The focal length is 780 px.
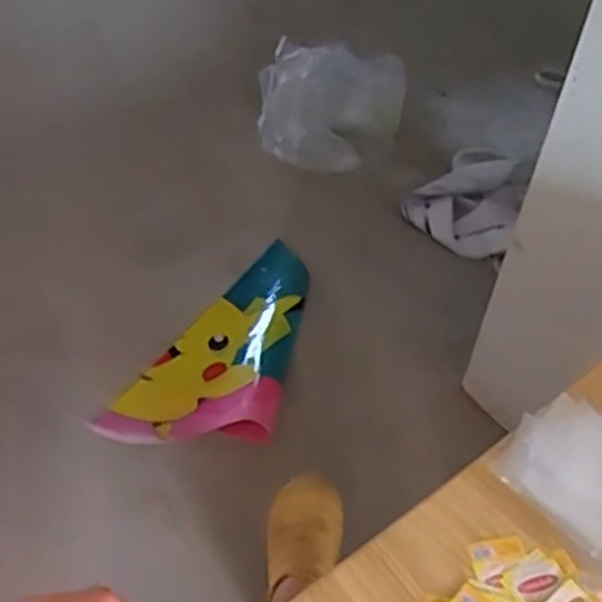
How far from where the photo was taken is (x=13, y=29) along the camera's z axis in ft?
4.725

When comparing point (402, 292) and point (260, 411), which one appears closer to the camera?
point (260, 411)

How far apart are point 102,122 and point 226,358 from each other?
61.5cm

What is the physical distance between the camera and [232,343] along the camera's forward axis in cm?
130.4

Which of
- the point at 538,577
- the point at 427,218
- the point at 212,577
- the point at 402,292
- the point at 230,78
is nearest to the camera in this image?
the point at 538,577

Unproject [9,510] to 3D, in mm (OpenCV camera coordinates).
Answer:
(-405, 291, 1102)

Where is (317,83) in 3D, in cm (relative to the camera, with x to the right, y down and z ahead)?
(3.2, -42.7, 153.1)

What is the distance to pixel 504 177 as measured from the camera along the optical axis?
1.660 m

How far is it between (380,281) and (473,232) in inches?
9.75

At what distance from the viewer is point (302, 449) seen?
3.786ft

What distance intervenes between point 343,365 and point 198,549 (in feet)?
1.125

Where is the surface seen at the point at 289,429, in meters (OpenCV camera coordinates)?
(-0.017, 0.192, 1.167)

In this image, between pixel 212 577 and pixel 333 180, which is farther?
pixel 333 180

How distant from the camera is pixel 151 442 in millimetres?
1173

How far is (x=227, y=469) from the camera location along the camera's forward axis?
114.7 centimetres

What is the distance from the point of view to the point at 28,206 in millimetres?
1629

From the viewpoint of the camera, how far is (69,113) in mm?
1556

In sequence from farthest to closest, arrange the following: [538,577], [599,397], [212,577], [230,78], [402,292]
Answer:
[230,78] → [402,292] → [212,577] → [599,397] → [538,577]

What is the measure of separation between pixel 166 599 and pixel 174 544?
7.2 cm

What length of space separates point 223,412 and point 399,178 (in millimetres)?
672

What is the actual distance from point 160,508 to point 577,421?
717mm

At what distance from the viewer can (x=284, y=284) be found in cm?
137.0
